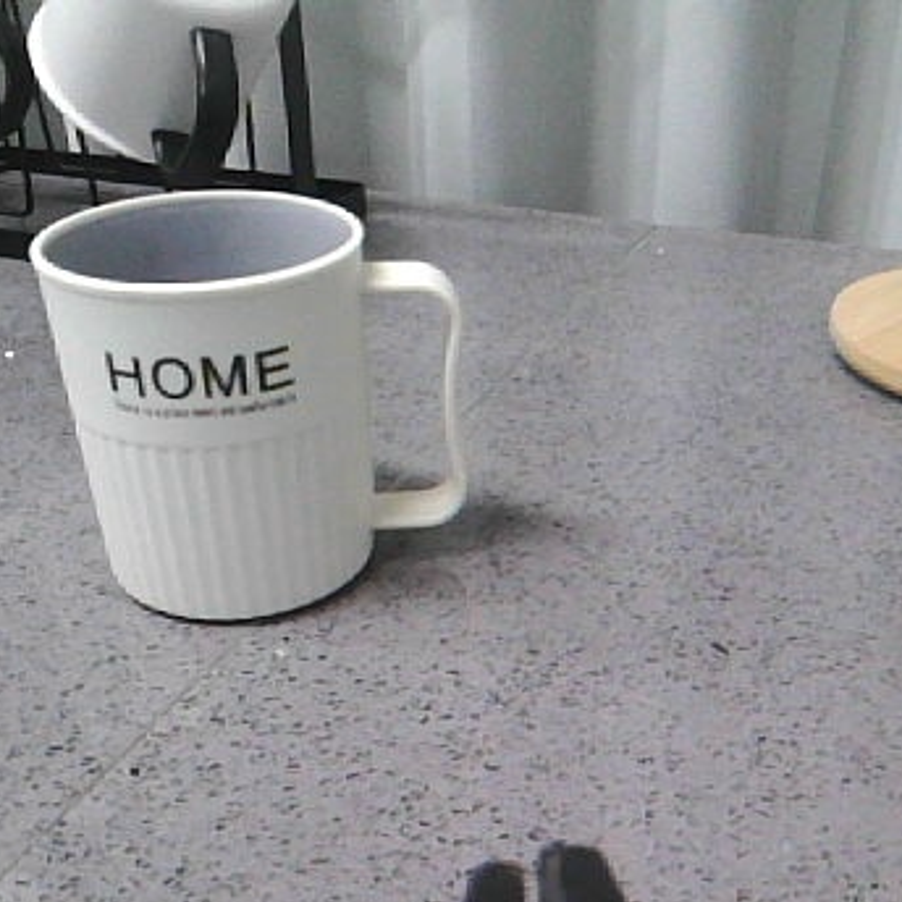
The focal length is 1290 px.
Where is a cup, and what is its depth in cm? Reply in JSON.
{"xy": [200, 308], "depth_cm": 29.9}
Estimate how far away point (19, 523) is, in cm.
40.0
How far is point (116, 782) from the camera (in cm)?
30.1
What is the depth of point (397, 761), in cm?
30.9
